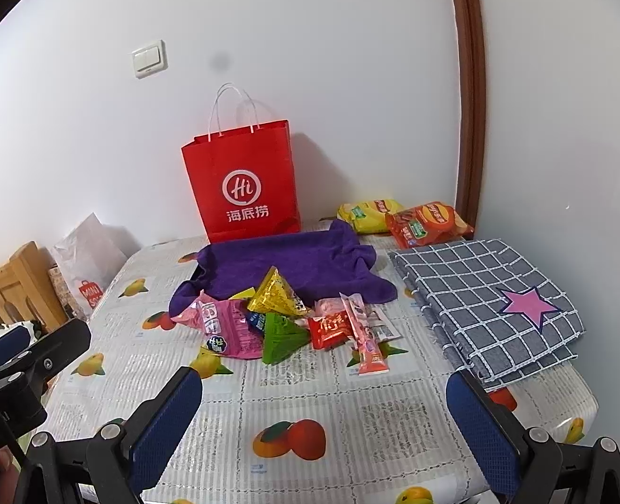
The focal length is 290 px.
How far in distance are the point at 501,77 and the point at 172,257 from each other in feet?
3.117

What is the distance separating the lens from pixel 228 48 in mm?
555

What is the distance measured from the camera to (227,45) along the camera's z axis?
0.550 m

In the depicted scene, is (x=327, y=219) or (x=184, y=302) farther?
(x=327, y=219)

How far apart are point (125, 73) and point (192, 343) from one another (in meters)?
0.699

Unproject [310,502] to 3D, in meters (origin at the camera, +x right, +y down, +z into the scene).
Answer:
(-0.002, 0.244, 0.208)

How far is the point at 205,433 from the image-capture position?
287 mm

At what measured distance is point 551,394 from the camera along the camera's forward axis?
0.249 metres

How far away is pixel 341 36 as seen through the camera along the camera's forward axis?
56.0cm

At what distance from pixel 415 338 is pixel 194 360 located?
0.334 m

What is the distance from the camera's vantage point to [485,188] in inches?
27.21

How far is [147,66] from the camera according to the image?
0.543 metres

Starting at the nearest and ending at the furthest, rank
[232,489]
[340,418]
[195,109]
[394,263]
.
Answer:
[232,489] → [340,418] → [394,263] → [195,109]

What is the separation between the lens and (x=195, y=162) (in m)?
0.575

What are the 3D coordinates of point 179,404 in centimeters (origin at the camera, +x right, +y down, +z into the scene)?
(-4.7, 5.2, 8.4)

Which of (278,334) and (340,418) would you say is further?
(278,334)

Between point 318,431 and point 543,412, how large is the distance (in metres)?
0.287

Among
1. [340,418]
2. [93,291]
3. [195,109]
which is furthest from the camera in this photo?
[93,291]

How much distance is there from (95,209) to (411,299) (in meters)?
0.900

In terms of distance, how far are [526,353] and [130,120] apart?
96.3cm

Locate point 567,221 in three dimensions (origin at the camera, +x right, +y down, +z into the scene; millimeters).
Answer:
(501, -80, 405)

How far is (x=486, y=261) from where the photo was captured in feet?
1.639

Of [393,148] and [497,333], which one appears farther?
[393,148]
